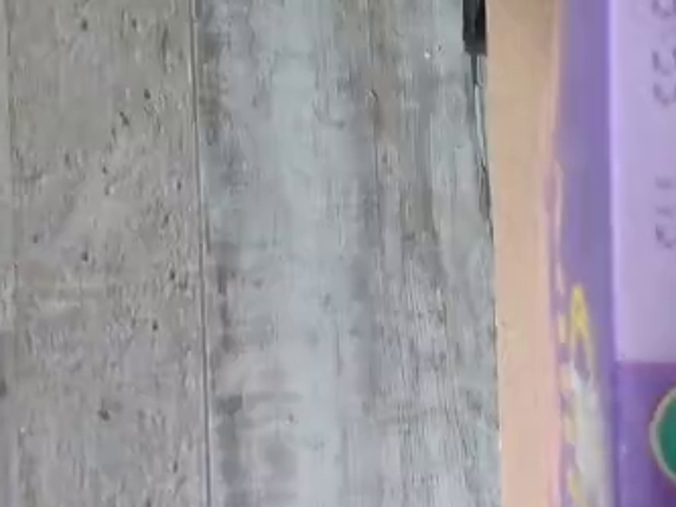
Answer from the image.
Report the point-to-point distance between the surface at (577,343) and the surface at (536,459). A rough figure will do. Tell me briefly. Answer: About 17 centimeters.
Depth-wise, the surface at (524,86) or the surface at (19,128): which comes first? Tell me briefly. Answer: Should be the surface at (524,86).
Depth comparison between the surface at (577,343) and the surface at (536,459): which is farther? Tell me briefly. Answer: The surface at (536,459) is deeper.
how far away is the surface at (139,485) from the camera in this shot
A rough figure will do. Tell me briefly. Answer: Close to 39 centimeters.
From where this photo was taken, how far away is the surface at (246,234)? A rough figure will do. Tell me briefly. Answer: Somewhere near 38 centimeters.
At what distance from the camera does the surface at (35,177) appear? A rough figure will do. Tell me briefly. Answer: 39 centimeters.
